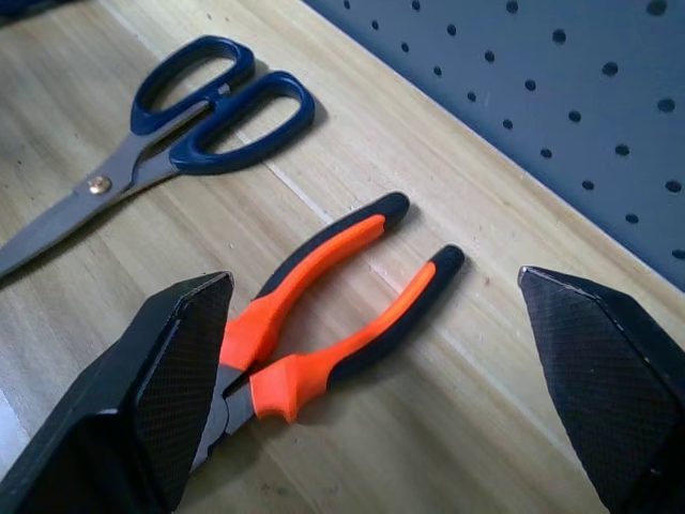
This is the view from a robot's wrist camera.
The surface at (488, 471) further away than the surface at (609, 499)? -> yes
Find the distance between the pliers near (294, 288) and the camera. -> about 15.9 cm
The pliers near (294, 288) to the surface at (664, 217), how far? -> about 16.1 cm
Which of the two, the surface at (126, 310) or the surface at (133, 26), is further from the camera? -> the surface at (133, 26)
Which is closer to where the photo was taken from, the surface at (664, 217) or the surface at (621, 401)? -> the surface at (621, 401)
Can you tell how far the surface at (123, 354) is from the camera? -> about 6.5 cm
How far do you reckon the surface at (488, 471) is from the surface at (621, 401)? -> about 9.3 cm
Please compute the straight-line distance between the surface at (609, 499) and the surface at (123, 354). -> about 8.2 cm
